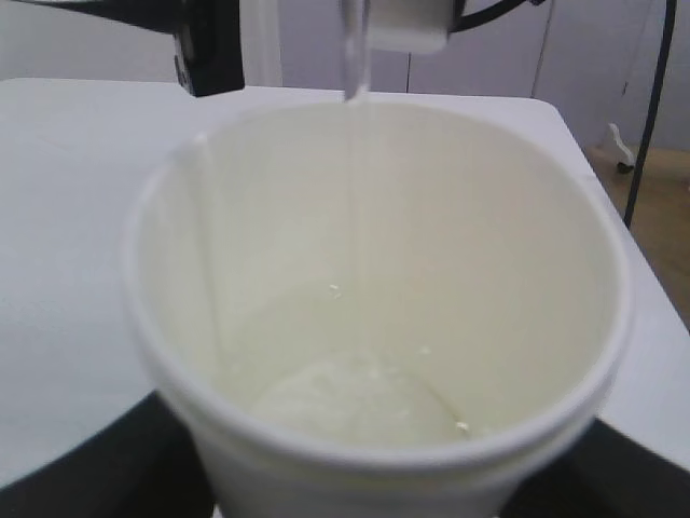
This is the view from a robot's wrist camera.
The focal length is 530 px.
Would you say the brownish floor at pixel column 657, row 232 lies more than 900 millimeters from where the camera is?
yes
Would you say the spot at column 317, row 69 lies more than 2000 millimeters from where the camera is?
no
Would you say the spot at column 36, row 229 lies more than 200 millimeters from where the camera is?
yes
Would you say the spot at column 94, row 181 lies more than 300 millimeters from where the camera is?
yes
